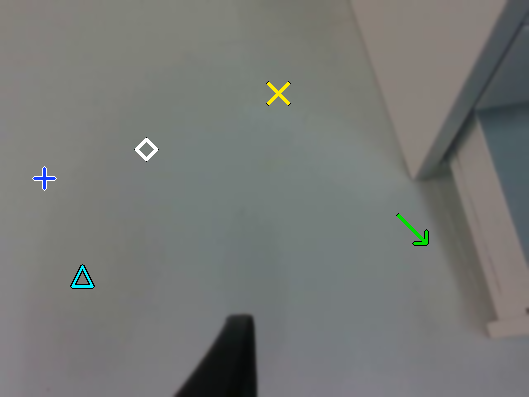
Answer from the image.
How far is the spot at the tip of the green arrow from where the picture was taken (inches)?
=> approx. 16.0 inches
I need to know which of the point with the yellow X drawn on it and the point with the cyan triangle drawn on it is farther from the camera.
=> the point with the yellow X drawn on it
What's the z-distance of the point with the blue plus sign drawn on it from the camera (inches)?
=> approx. 17.1 inches
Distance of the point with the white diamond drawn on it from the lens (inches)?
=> approx. 17.6 inches
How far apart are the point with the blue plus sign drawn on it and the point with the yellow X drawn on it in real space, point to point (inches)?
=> approx. 8.6 inches
